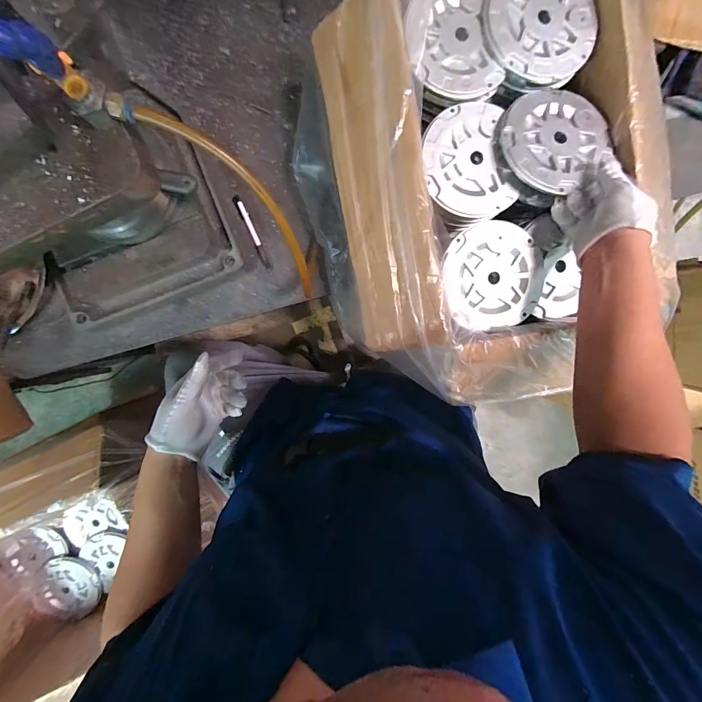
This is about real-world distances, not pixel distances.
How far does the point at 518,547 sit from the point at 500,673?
0.235 ft

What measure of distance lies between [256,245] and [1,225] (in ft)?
1.13

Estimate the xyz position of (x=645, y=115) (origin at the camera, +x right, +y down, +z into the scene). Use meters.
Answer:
(0.342, -0.272, 0.406)

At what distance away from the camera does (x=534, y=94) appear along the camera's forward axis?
16.86 inches

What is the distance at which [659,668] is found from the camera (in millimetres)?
160

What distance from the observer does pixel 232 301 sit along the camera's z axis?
612mm

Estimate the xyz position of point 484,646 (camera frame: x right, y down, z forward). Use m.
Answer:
(0.066, 0.146, 0.173)

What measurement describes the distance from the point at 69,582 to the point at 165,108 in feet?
3.07

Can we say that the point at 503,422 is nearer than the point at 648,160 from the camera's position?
No

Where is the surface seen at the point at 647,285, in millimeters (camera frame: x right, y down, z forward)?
(295, -65, 348)

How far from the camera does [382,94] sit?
0.41 m

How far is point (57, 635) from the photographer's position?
70.8 cm

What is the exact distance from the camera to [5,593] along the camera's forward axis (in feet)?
2.29

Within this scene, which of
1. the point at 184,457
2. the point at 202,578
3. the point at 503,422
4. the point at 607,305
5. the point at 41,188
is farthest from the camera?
the point at 503,422

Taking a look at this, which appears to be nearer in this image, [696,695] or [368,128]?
[696,695]

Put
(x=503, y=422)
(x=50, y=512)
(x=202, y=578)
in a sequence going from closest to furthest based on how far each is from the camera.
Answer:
(x=202, y=578)
(x=50, y=512)
(x=503, y=422)

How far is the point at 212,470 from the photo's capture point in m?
0.57

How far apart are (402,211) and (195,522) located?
460mm

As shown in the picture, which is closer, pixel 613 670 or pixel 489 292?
pixel 613 670

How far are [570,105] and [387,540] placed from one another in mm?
526

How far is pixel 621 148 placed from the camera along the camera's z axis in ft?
1.38

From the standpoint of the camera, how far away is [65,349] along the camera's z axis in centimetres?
62.9

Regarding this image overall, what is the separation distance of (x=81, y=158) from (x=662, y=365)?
0.56 metres
